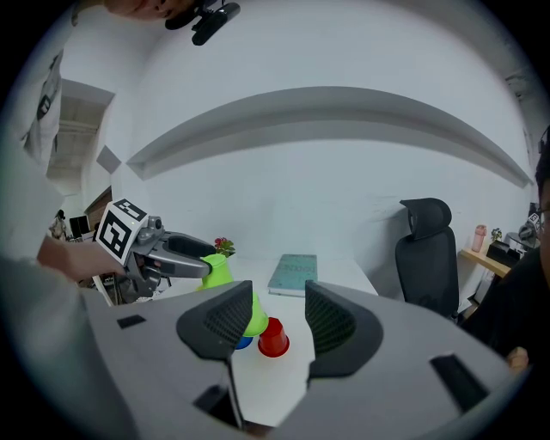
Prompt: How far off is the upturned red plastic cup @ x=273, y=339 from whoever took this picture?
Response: approximately 205 mm

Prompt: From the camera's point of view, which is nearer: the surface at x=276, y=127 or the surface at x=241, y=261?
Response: the surface at x=276, y=127

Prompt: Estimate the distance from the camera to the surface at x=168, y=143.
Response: approximately 591 mm

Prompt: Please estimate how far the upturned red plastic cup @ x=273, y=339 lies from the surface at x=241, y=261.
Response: approximately 493 mm

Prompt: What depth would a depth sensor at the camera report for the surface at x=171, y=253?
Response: approximately 165 mm

